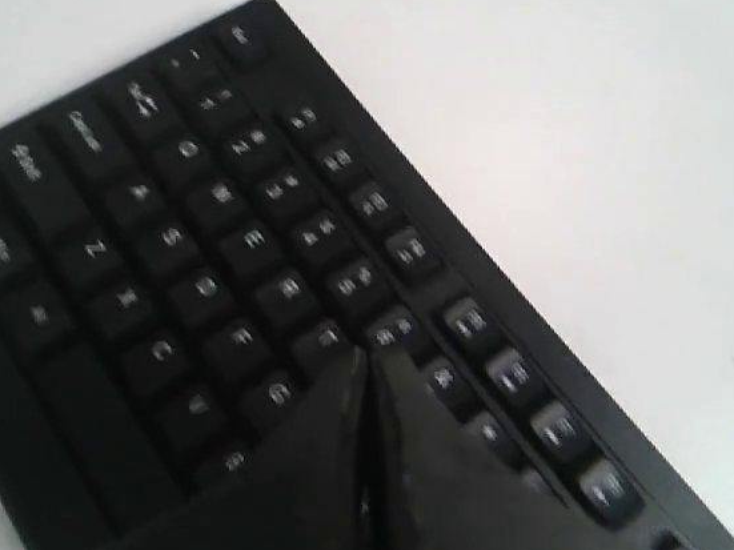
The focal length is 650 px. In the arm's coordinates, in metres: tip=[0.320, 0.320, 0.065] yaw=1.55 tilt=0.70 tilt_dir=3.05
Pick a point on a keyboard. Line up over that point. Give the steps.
Keyboard: at (163, 249)
Spot straight below the gripper: (342, 446)
Error right in the picture ~ -0.054 m
Error up in the picture ~ 0.052 m
Picture right, in the arm's axes = (cos(yaw), sin(yaw)) = (cos(1.55), sin(1.55)) = (0.021, 1.000)
Picture up, in the arm's axes = (-sin(yaw), cos(yaw)) = (-1.000, 0.021)
Move = error right * picture right + error up * picture up = -0.054 * (0.021, 1.000) + 0.052 * (-1.000, 0.021) = (-0.053, -0.053) m
Goal = tip + move = (0.320, 0.320) + (-0.053, -0.053) = (0.267, 0.267) m
Distance to move = sqrt((-0.053)**2 + (-0.053)**2) = 0.075 m
Lined up before the move (within 0.02 m)? 0.075 >= 0.02, so no
